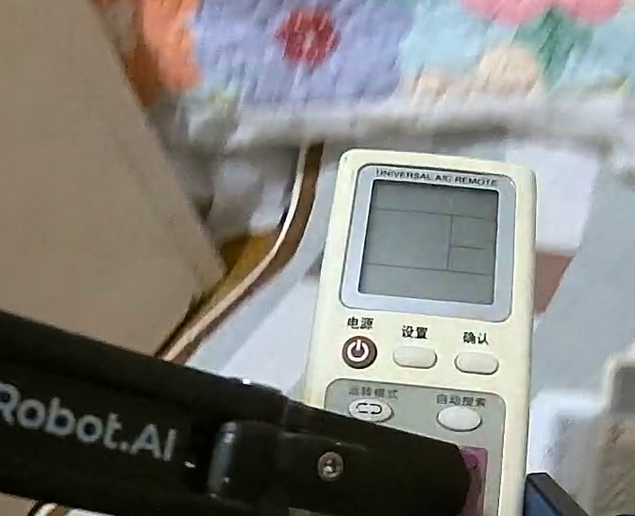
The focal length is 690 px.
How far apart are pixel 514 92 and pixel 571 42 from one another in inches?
2.20

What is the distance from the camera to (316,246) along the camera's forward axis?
0.58 m

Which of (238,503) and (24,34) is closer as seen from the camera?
(238,503)

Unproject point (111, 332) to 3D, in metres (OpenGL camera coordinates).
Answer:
(-0.156, -0.053, -0.514)

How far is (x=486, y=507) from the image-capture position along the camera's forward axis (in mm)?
122

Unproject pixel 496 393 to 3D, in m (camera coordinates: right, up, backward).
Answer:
(0.035, -0.026, -0.131)

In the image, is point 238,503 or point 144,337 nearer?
point 238,503

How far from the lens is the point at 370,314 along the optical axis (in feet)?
0.47

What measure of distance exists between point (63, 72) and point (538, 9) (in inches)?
13.08

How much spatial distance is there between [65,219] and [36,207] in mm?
26

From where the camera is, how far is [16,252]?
445mm

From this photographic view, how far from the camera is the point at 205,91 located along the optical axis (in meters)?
0.55

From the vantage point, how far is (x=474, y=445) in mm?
127

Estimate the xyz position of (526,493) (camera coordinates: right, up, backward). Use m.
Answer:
(0.039, -0.044, -0.122)

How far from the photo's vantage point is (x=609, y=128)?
1.499ft

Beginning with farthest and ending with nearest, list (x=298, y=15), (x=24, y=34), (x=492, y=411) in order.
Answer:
1. (x=298, y=15)
2. (x=24, y=34)
3. (x=492, y=411)

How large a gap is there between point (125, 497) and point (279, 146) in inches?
21.79

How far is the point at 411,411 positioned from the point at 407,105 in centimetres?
41.1

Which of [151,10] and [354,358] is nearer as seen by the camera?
[354,358]

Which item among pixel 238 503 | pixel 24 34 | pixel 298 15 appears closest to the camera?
pixel 238 503

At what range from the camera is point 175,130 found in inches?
22.84

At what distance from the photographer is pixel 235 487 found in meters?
0.08

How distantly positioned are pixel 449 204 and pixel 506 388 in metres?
0.04
